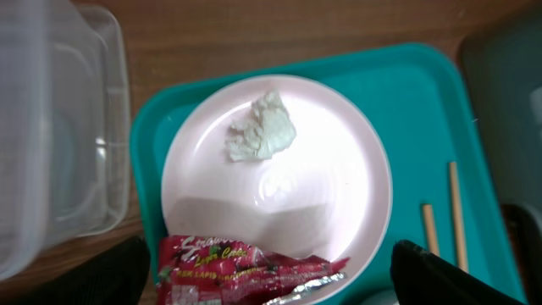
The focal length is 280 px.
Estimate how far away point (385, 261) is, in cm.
24.5
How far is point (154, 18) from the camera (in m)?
0.248
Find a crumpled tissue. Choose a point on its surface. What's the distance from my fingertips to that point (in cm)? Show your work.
Where the fingertips would meet: at (269, 250), depth ≈ 9.5 cm
Crumpled tissue: at (263, 127), depth ≈ 22.9 cm
Forward = object depth - fingertip depth = 22.9 - 9.5 = 13.4 cm
Right of the fingertips ≈ -0.6 cm
Down from the fingertips ≈ -5.5 cm
Distance = sqrt(forward^2 + right^2 + down^2) = sqrt(13.4^2 + (-0.6)^2 + (-5.5)^2) = 14.5 cm
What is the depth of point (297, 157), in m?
0.242
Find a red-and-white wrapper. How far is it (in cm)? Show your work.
Pixel: (246, 270)
Edge pixels: (161, 270), (340, 270)
Size in the image = 340 - 161 = 179 px
Physical size ≈ 12.6 cm
Distance from the camera = focal length * physical size / size in the image = 280 * 12.6 / 179 = 19.7 cm
